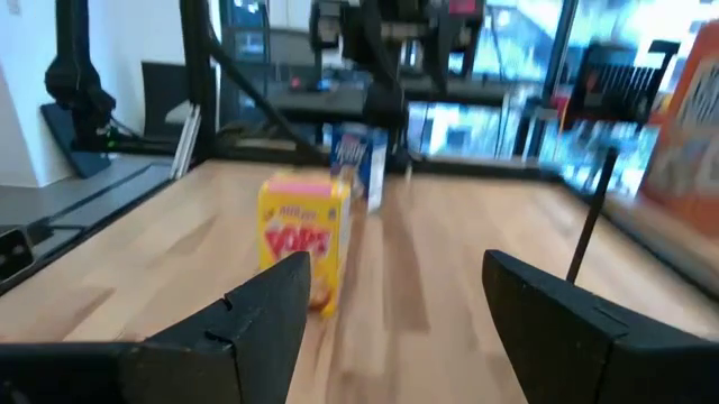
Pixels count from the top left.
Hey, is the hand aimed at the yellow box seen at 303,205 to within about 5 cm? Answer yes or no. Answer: no
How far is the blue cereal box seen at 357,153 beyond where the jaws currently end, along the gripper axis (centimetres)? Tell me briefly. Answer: The blue cereal box seen at 357,153: 43.2 cm.
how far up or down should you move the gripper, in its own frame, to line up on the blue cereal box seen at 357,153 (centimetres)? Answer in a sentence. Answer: The gripper should go 6.5 cm down.
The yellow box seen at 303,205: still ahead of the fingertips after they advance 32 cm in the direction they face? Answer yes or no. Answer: no
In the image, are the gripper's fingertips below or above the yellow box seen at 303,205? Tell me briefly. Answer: The gripper's fingertips appear below the yellow box seen at 303,205 in the image.
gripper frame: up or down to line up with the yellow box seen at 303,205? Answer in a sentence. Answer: Shift down.
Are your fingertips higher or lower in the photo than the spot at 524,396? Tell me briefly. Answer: In the photo, the fingertips appear higher than the spot at 524,396.
